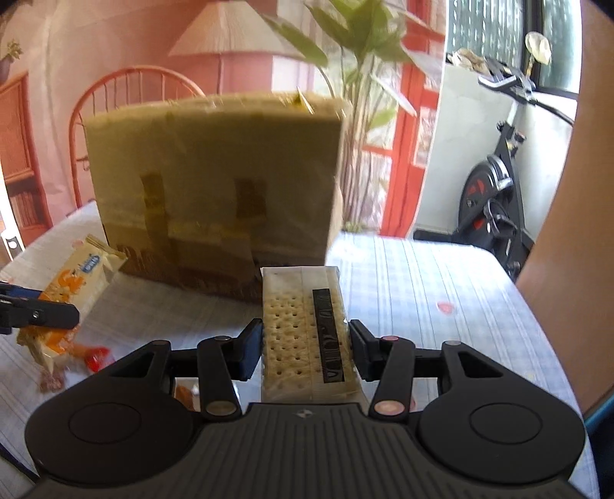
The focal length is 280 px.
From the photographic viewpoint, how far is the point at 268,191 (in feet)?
0.805

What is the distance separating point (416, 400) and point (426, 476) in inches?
8.86

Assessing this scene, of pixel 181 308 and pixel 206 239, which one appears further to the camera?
pixel 181 308

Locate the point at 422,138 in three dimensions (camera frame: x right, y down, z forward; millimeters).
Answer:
(278, -273, 594)

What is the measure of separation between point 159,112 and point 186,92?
354mm

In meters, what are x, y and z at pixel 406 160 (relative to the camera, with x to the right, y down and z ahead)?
(0.242, -0.222, 0.622)

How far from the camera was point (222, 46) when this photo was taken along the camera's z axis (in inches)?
17.49

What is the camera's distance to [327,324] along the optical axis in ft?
0.424

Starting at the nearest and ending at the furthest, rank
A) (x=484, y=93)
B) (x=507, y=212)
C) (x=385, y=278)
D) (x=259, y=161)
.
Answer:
(x=259, y=161), (x=385, y=278), (x=507, y=212), (x=484, y=93)

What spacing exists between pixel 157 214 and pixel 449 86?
1550mm

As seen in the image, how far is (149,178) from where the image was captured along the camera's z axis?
0.841 ft

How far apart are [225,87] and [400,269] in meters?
0.480

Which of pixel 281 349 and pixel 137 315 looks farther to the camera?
pixel 137 315

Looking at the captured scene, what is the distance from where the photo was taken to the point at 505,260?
0.832 meters

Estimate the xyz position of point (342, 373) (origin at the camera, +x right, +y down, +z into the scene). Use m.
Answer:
(0.016, 0.049, 0.111)

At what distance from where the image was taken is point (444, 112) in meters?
1.269

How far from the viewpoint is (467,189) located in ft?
4.387

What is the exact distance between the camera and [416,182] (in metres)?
0.656

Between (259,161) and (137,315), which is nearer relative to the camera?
(259,161)

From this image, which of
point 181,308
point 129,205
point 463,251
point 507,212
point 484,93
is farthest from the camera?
point 484,93

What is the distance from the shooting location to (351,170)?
24.14 inches

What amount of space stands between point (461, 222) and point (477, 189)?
0.219 m

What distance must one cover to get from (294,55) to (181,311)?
511 millimetres
